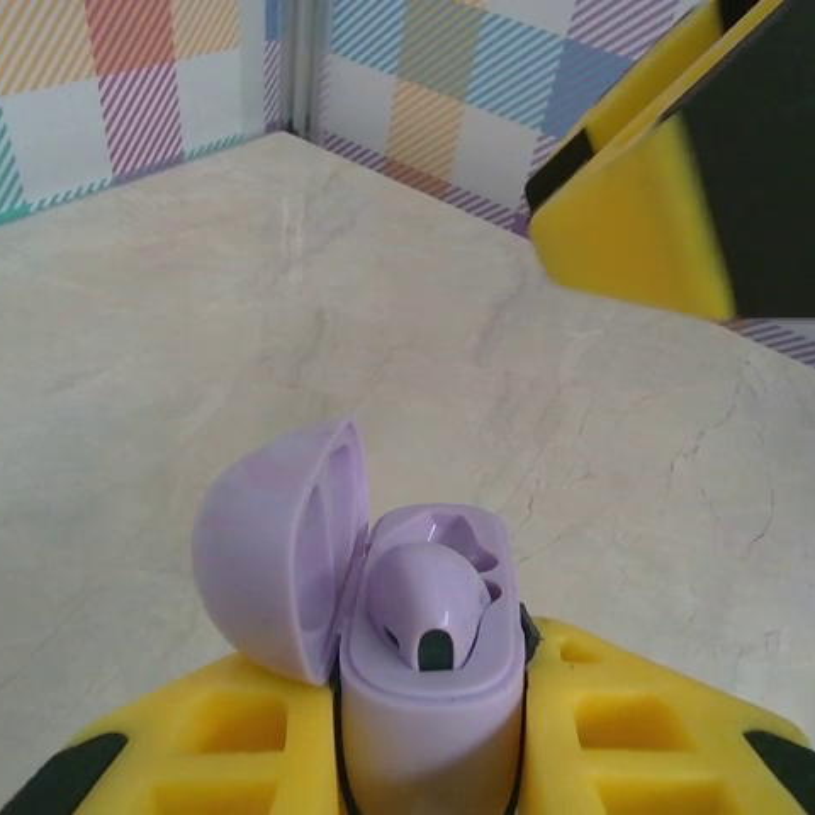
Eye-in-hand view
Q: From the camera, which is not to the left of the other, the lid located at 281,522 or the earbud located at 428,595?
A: the earbud
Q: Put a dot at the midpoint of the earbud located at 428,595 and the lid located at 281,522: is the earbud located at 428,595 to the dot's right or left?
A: right
